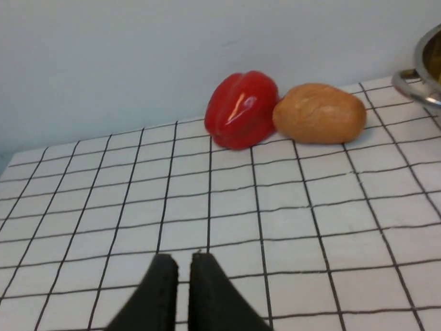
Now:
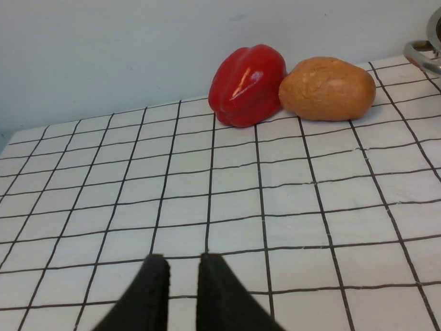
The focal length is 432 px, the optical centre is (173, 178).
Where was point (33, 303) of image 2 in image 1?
[39, 329]
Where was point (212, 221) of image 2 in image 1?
[212, 245]
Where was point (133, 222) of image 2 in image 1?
[135, 246]
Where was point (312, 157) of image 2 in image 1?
[307, 181]
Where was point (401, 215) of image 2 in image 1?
[396, 240]
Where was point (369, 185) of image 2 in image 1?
[364, 209]
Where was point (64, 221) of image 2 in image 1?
[66, 245]
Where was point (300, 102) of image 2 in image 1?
[293, 126]
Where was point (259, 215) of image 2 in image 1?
[257, 239]
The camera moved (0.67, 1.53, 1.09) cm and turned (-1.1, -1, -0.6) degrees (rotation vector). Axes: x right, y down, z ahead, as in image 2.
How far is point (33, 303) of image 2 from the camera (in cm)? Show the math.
Match in image 1: (39, 329)
Lens distortion: small
With the camera's turn undone = (39, 329) rotated by (1.1, 1, 0.6) degrees = (47, 318)
Parallax in y = 318 - 303 = 15 px
Pixels from centre = 318 - 178 = 140 px
Depth = (focal length * move down - pixels from centre * move ahead) / parallax = (432 * 1.53 - 140 * 1.09) / 15 = (660.96 - 152.6) / 15 = 508.36 / 15 = 33.9 cm
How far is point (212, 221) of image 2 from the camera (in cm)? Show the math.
Match in image 1: (212, 245)
Lens distortion: small
With the camera's turn undone = (212, 245) rotated by (1.1, 1, 0.6) degrees = (219, 237)
Parallax in y = 237 - 221 = 16 px
Pixels from centre = 237 - 178 = 59 px
Depth = (focal length * move down - pixels from centre * move ahead) / parallax = (432 * 1.53 - 59 * 1.09) / 16 = (660.96 - 64.31) / 16 = 596.65 / 16 = 37.3 cm
